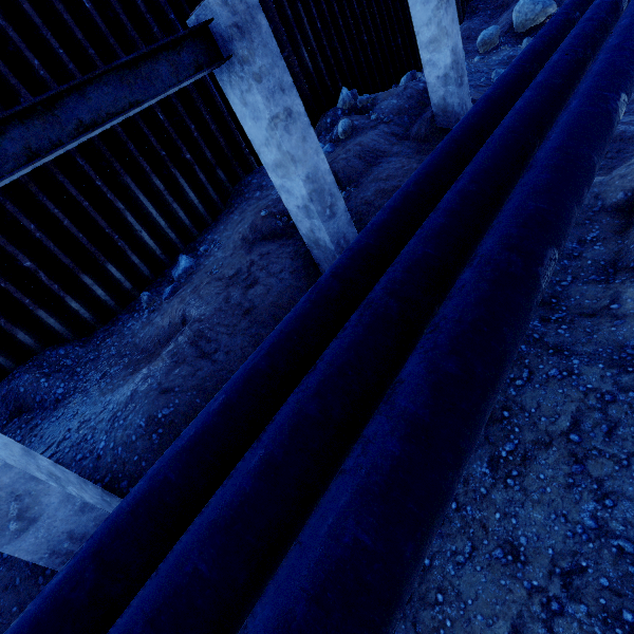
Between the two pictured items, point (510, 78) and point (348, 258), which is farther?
point (510, 78)

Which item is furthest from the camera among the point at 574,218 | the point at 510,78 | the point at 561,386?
the point at 510,78

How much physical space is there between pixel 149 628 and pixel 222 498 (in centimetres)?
75

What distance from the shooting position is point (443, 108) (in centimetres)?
769

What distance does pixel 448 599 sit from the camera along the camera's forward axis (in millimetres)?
3153

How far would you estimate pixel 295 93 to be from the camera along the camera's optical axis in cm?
444

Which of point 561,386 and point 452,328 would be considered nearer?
point 452,328

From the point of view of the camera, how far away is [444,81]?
24.0 ft

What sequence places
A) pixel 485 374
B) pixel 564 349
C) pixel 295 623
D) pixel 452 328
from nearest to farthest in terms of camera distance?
pixel 295 623 < pixel 485 374 < pixel 452 328 < pixel 564 349

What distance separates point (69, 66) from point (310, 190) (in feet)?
17.8

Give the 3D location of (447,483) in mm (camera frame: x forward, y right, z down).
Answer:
(2044, 785, 1003)

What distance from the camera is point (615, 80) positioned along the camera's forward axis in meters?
4.48

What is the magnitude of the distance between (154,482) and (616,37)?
345 inches

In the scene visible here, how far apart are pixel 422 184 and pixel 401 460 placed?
13.0 feet

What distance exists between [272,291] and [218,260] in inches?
66.7

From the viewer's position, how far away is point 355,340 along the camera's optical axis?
295 centimetres

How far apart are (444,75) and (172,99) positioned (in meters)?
5.91

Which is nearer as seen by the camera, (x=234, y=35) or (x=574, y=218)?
(x=574, y=218)

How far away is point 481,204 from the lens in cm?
389

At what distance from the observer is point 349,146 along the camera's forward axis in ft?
26.6

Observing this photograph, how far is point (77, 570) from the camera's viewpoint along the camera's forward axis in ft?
8.07

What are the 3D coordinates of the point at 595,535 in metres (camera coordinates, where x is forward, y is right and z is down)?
(2.90, 2.37, 1.86)

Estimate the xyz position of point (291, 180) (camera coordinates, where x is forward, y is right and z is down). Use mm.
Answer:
(4826, -373, -1952)
